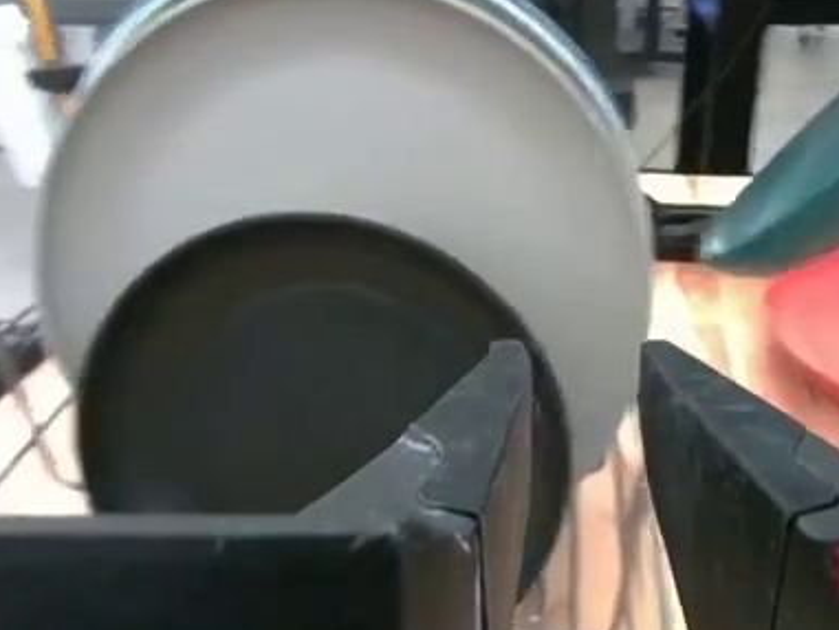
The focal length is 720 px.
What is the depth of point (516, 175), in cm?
29.7
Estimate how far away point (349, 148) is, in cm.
29.4
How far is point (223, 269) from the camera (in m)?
0.284
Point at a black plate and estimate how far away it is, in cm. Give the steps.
Pixel: (291, 335)
Edges: (86, 485), (430, 247)
Size in the image = √((430 − 86)² + (485 − 247)²) = 418 px
Actual size ≈ 17.2 cm
Distance = focal length × actual size / size in the image = 720 × 17.2 / 418 = 29.6 cm
